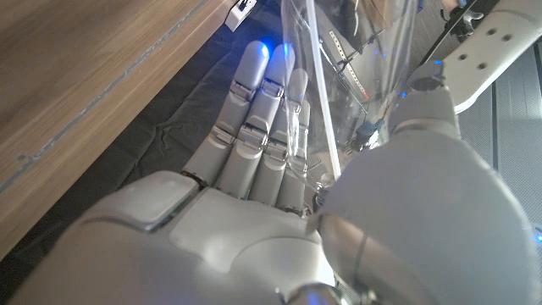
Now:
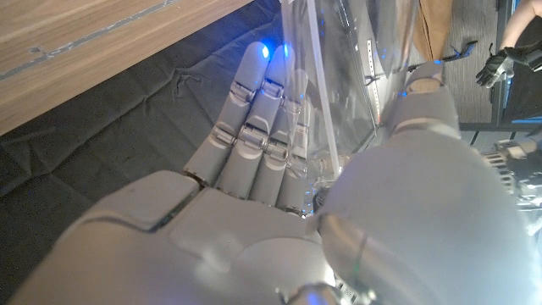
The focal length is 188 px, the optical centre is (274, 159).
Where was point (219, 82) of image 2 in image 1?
[200, 122]
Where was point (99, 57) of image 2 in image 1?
[82, 141]
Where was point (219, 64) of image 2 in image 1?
[195, 106]
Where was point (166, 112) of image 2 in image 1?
[159, 167]
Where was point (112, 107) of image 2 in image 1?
[108, 181]
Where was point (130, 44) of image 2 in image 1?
[107, 119]
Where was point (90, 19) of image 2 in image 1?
[62, 112]
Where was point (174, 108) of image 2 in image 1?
[165, 160]
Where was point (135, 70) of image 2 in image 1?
[119, 141]
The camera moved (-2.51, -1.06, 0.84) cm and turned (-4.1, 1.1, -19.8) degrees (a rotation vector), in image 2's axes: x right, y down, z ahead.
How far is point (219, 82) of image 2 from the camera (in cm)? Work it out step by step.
Same point in image 1: (200, 122)
Lens distortion: small, but non-square pixels can throw off triangulation
Depth ≈ 66.1 cm
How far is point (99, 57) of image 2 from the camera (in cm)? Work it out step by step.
Same point in image 1: (82, 141)
Lens distortion: small, but non-square pixels can throw off triangulation
Depth ≈ 36.2 cm
